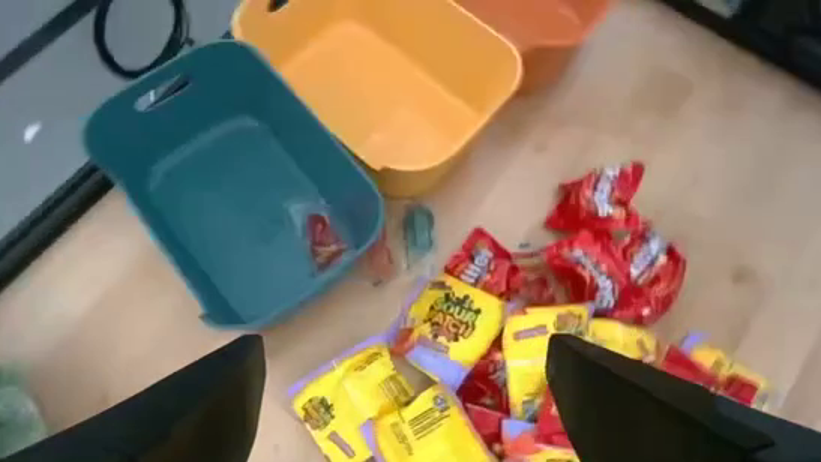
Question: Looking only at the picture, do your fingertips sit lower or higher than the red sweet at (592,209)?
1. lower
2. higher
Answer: 1

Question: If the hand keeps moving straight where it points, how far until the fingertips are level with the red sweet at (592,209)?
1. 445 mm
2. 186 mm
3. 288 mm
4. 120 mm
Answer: 3

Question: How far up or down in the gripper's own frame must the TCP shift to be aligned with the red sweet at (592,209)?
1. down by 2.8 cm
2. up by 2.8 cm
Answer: 1

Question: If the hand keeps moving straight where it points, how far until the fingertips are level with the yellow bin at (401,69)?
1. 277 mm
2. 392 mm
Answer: 2

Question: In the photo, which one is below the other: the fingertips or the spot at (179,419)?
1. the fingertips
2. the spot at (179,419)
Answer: 2

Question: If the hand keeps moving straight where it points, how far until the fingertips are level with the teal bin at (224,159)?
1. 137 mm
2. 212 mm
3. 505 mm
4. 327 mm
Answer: 4

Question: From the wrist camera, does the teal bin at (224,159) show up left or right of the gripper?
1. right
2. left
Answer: 2

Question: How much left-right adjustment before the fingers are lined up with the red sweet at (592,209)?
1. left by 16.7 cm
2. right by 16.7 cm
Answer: 2

